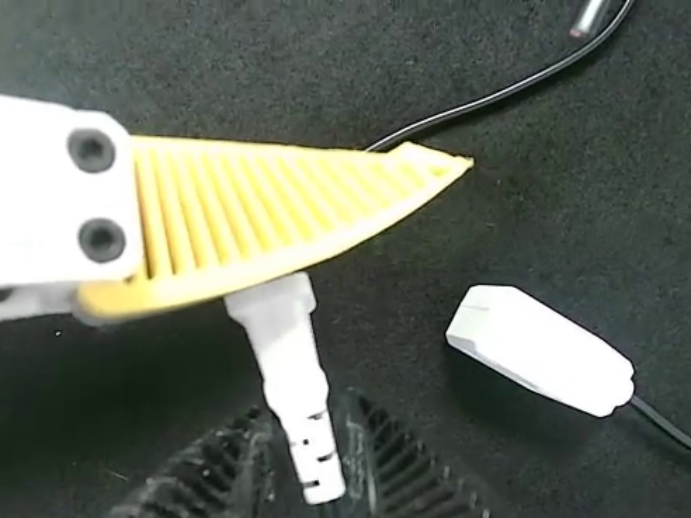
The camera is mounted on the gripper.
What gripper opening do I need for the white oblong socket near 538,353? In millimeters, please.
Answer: In reality, the white oblong socket near 538,353 is 22 mm wide.
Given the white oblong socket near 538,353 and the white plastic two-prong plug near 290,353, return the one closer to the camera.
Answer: Of the white oblong socket near 538,353 and the white plastic two-prong plug near 290,353, the camera is closer to the white plastic two-prong plug.
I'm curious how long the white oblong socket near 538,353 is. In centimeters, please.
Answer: The longest side of the white oblong socket near 538,353 is approximately 5.4 cm.
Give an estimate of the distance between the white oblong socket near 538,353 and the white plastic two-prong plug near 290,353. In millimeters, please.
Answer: The distance separating the white oblong socket near 538,353 and the white plastic two-prong plug near 290,353 is roughly 89 mm.
